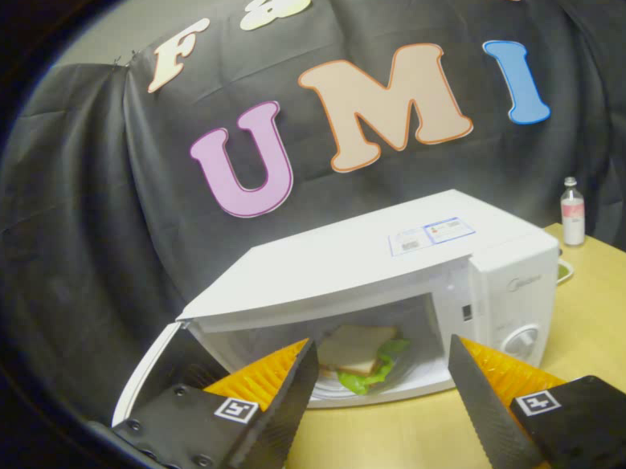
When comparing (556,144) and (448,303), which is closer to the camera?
(448,303)

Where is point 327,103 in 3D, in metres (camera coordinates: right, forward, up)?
(0.014, 0.497, 0.323)

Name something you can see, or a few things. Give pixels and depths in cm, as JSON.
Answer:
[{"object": "sandwich", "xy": [360, 357], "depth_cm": 31.7}, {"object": "microwave", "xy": [378, 277], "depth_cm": 21.7}]

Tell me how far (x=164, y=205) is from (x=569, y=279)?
0.993 m

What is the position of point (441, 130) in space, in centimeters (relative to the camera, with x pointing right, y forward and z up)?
(26.7, 46.7, 26.4)

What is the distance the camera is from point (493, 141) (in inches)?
17.53

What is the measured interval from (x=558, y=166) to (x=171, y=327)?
0.876 meters

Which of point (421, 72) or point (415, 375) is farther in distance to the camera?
point (421, 72)

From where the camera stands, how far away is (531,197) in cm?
46.5

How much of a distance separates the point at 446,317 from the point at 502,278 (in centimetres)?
7.5

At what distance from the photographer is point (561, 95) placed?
13.16 inches

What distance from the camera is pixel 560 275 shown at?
323 millimetres

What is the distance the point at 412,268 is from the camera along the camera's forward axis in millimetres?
207

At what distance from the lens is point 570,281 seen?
300 millimetres

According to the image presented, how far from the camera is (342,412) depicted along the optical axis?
1.022ft

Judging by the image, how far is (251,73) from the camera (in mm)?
498

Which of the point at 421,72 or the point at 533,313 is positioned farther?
the point at 421,72

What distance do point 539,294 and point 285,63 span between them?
680 millimetres
